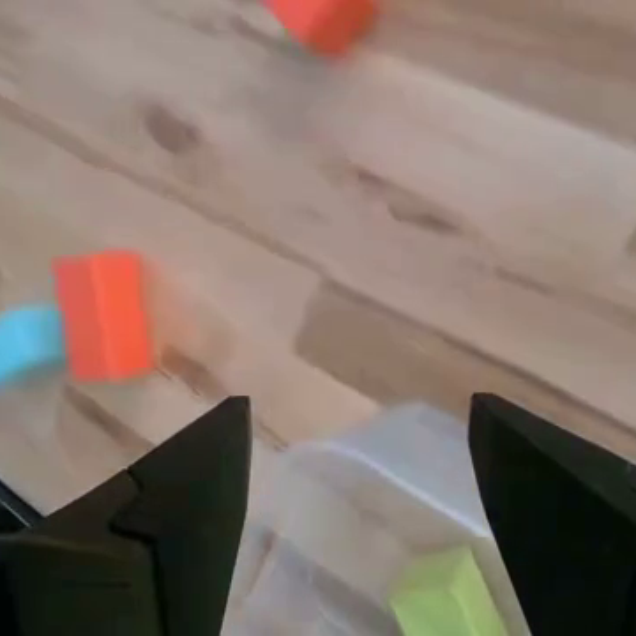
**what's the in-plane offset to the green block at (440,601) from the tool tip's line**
right by 3.7 centimetres, down by 11.9 centimetres

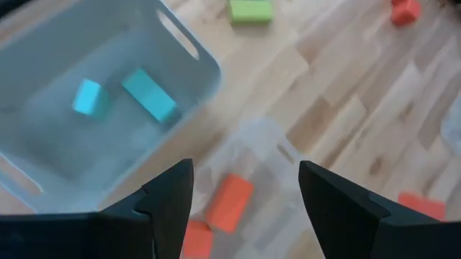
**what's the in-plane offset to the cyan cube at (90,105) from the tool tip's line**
left by 13.9 centimetres, up by 0.6 centimetres

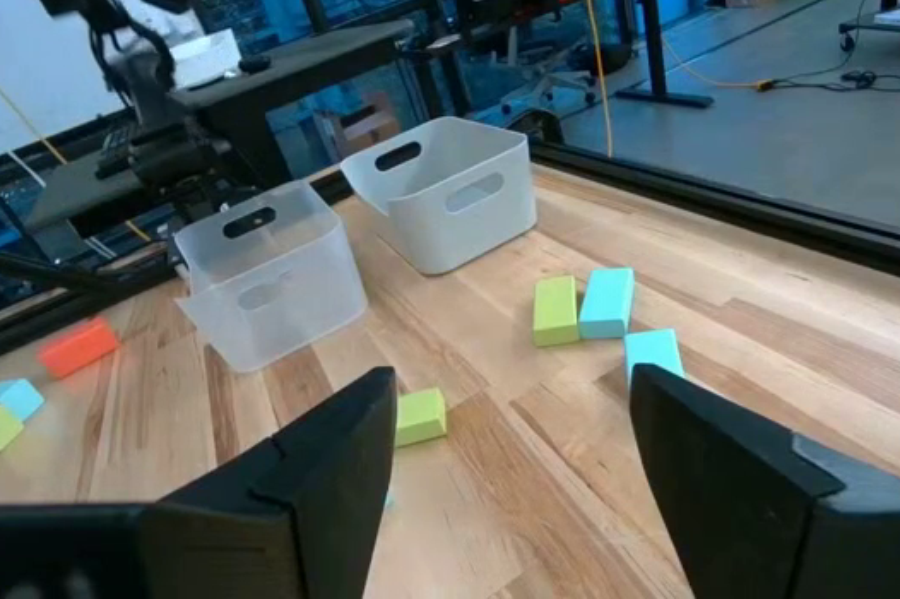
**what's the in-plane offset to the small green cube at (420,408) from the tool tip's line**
left by 4.0 centimetres, down by 12.9 centimetres

